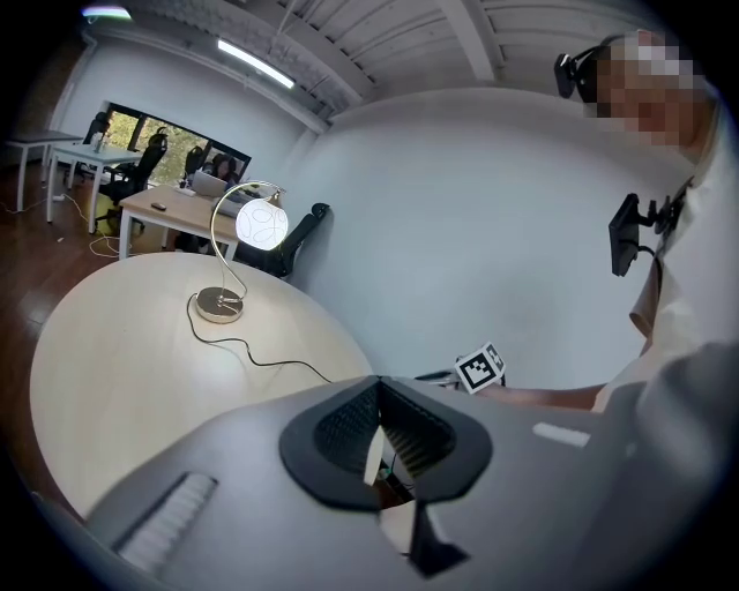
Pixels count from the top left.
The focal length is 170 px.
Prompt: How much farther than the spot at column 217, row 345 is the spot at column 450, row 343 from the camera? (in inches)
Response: 17.1

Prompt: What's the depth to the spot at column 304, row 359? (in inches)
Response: 19.4

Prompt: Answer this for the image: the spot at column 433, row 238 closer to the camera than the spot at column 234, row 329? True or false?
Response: False.

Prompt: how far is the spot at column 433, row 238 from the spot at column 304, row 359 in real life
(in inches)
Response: 34.0

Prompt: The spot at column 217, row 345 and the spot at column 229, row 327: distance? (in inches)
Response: 3.0

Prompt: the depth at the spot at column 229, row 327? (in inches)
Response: 16.1

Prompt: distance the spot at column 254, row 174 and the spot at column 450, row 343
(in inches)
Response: 153.9

